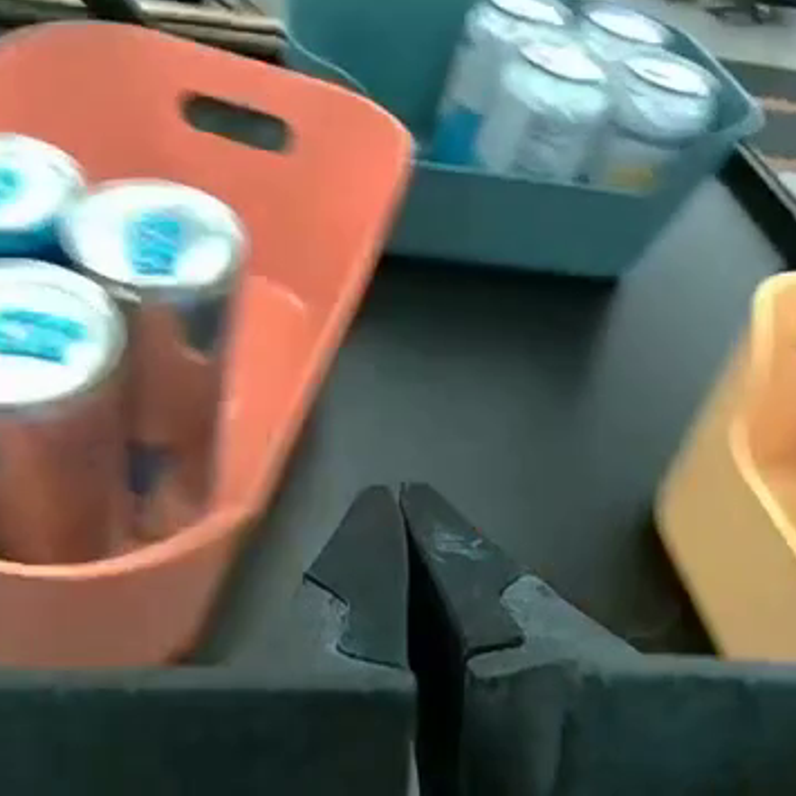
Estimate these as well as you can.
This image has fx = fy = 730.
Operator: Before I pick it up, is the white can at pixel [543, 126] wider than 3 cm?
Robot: yes
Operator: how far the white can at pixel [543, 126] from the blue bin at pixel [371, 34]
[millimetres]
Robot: 170 mm or so.
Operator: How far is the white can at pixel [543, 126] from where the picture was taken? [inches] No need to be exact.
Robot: Its depth is about 16 in.
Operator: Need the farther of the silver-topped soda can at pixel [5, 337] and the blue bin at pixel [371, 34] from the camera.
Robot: The blue bin.
